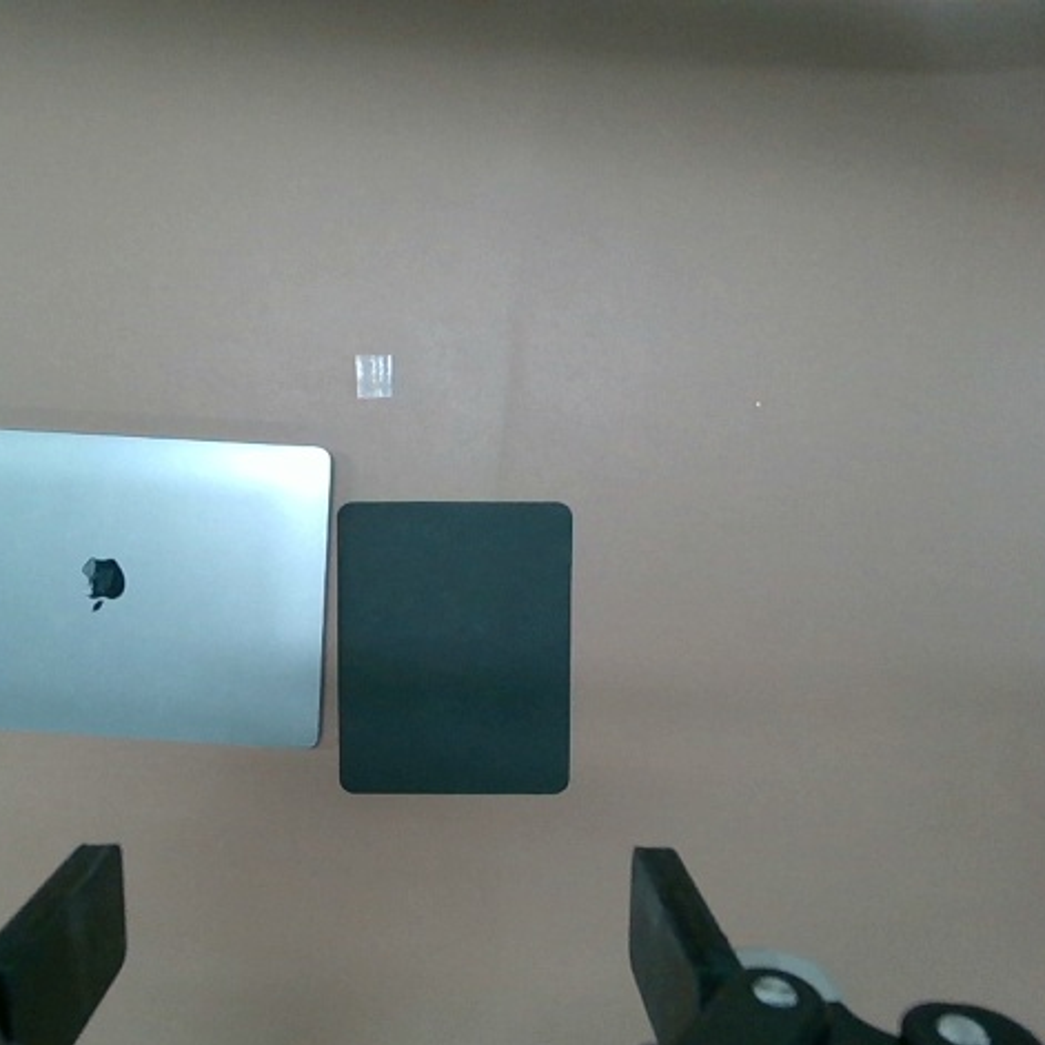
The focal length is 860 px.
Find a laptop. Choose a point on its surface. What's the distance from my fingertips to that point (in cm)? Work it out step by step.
Where the fingertips would meet: at (378, 867), depth: about 16.4 cm
Laptop: at (98, 586), depth: about 59.0 cm
Forward = object depth - fingertip depth = 59.0 - 16.4 = 42.6 cm
Right of the fingertips: about -22.0 cm
Down from the fingertips: about -3.1 cm
Straight-line distance = sqrt(forward^2 + right^2 + down^2) = sqrt(42.6^2 + (-22.0)^2 + (-3.1)^2) = 48.0 cm
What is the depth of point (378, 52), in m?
0.563
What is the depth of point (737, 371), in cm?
58.2
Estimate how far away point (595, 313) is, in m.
0.579
